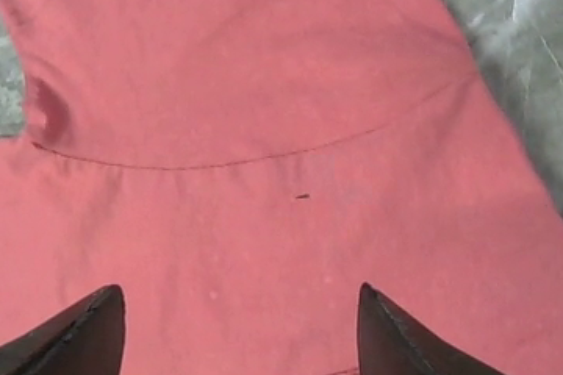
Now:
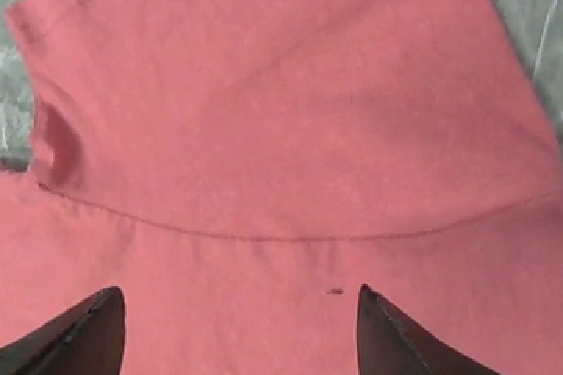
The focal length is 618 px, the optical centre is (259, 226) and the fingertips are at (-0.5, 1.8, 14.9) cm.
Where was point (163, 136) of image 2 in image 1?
[145, 90]
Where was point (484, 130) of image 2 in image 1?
[410, 39]
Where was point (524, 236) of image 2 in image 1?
[448, 117]
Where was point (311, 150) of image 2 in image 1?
[275, 81]
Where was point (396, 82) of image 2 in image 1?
[339, 15]
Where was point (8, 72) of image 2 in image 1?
out of view
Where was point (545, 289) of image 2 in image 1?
[469, 160]
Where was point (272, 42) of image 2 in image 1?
out of view
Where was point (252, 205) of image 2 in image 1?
[227, 135]
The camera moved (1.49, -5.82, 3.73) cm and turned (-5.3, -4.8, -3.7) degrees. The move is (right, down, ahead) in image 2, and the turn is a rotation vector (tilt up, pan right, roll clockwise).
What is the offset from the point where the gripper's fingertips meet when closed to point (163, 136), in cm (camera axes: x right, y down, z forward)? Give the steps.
Match in image 1: (145, 90)
Lens distortion: small
With the camera's turn undone = (145, 90) rotated by (5.3, 4.8, 3.7) degrees = (207, 25)
Disparity in y = 25 − 136 = -111 px
Pixels from centre = 25 − 226 = -201 px
Depth = (focal length × move down − pixels from centre × move ahead) ÷ disparity = (618 × (-5.82) − (-201) × 3.73) ÷ (-111) = (-3596.76 − (-749.73)) ÷ (-111) = -2847.03 ÷ (-111) = 25.6 cm
Right of the camera = (x − centre x) × depth ÷ focal length = (163 − 259) × 25.6 ÷ 618 = -4.0 cm
Down from the camera = (y − centre y) × depth ÷ focal length = (136 − 226) × 25.6 ÷ 618 = -3.7 cm
From the fingertips = (right, down, depth) − fingertips = (-4.0, -3.7, 25.6) − (-0.5, 1.8, 14.9) = (-3.5, -5.5, 10.7) cm
Between the fingers? no
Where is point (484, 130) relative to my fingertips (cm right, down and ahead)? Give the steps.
Match in image 1: (410, 39)
Lens distortion: small
With the camera's turn undone = (410, 39) rotated by (5.3, 4.8, 3.7) degrees = (487, -19)
Disparity in y = -19 − 130 = -149 px
Pixels from centre = -19 − 226 = -245 px
Depth = (focal length × move down − pixels from centre × move ahead) ÷ disparity = (618 × (-5.82) − (-245) × 3.73) ÷ (-149) = (-3596.76 − (-913.85)) ÷ (-149) = -2682.91 ÷ (-149) = 18.0 cm
Right of the camera = (x − centre x) × depth ÷ focal length = (484 − 259) × 18.0 ÷ 618 = 6.6 cm
Down from the camera = (y − centre y) × depth ÷ focal length = (130 − 226) × 18.0 ÷ 618 = -2.8 cm
From the fingertips = (right, down, depth) − fingertips = (6.6, -2.8, 18.0) − (-0.5, 1.8, 14.9) = (7.1, -4.6, 3.1) cm
Between the fingers? no
